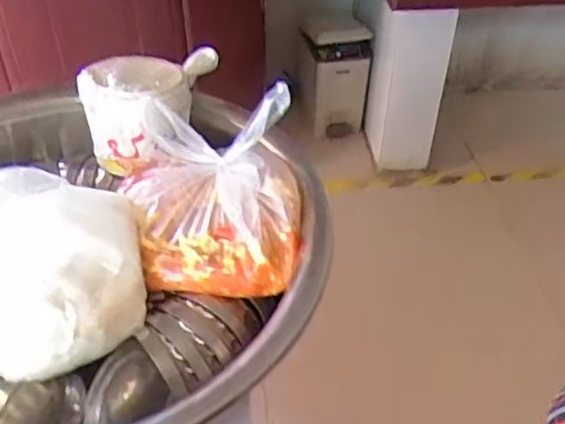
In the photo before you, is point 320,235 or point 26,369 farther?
point 320,235

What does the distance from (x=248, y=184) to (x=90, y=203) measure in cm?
17.0

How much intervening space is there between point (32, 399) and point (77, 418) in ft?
0.242

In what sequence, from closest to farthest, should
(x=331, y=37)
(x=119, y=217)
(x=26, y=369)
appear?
(x=26, y=369) → (x=119, y=217) → (x=331, y=37)

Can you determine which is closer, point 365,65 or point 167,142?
point 167,142

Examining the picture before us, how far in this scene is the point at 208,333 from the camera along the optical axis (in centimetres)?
72.1

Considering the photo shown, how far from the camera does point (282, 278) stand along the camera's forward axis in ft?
2.481

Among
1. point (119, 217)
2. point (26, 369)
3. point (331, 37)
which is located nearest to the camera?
point (26, 369)

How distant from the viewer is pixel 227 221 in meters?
0.748

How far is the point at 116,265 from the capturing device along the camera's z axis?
698mm

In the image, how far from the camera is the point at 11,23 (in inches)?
74.73

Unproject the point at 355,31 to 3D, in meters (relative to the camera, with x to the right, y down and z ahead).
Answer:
(0.232, -0.570, 2.187)

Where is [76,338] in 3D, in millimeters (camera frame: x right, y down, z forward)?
(-195, 120, 659)

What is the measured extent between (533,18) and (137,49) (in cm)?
124.3

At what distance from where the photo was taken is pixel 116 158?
87.3cm

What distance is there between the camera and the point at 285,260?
2.474 ft

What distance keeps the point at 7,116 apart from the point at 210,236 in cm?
45.6

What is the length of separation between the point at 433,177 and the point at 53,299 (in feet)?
5.581

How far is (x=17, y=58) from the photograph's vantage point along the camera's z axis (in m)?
1.971

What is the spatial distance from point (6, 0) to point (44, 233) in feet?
4.557

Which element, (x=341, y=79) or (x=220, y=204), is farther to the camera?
(x=341, y=79)

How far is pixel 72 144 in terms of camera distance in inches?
41.17

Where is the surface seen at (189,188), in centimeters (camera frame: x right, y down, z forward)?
(-10.6, -2.7, 79.2)
